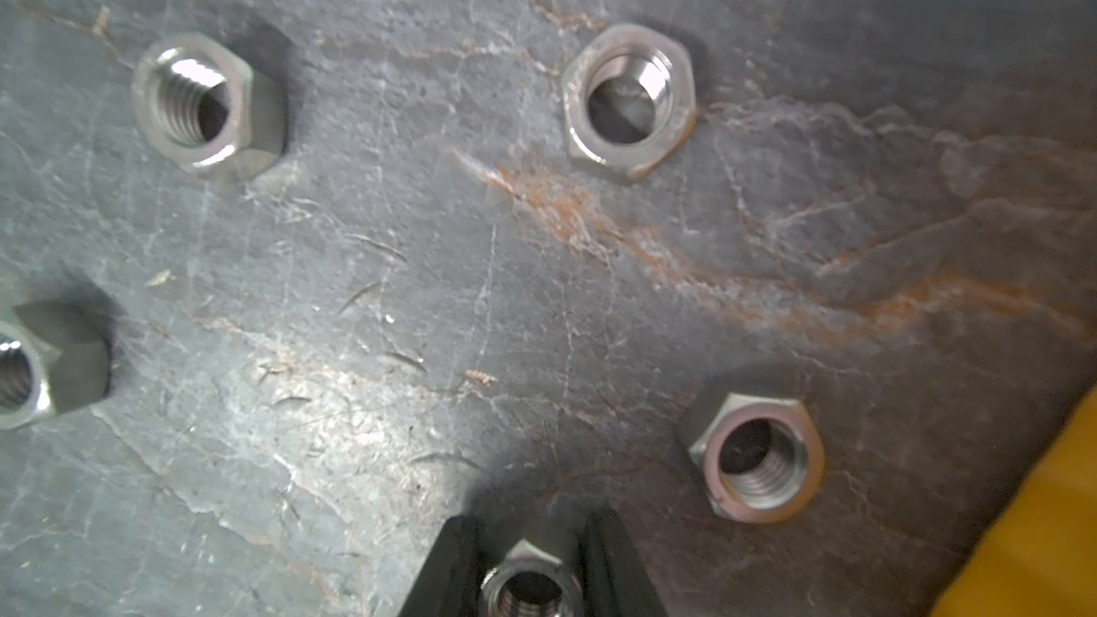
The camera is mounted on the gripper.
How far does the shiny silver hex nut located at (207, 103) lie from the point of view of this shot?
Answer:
93 mm
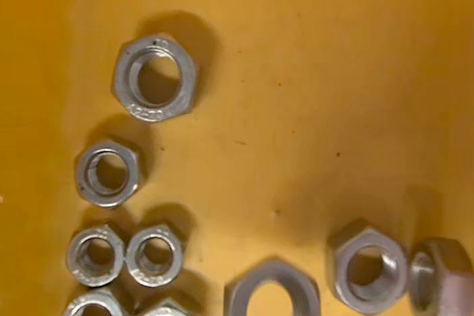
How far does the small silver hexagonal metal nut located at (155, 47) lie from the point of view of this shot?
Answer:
136 mm
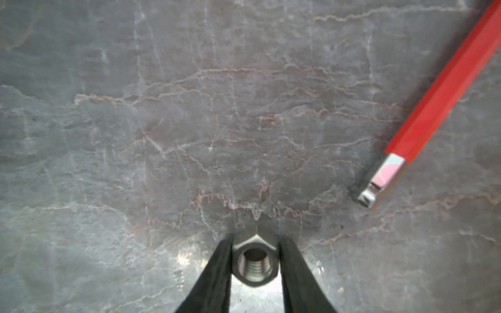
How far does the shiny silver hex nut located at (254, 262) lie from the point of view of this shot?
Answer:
92 mm
